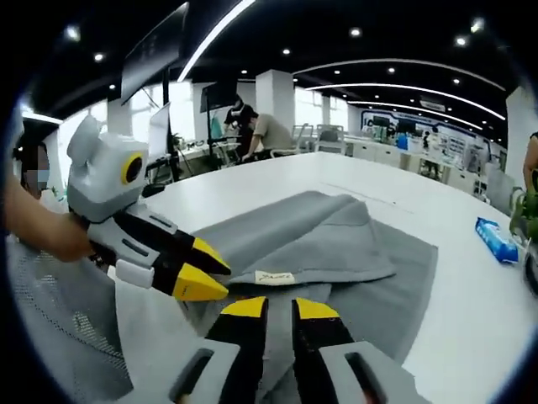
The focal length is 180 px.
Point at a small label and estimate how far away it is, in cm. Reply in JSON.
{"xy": [262, 278], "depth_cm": 17.4}
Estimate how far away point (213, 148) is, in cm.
179.5
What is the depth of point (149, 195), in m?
0.51
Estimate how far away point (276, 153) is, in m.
1.83
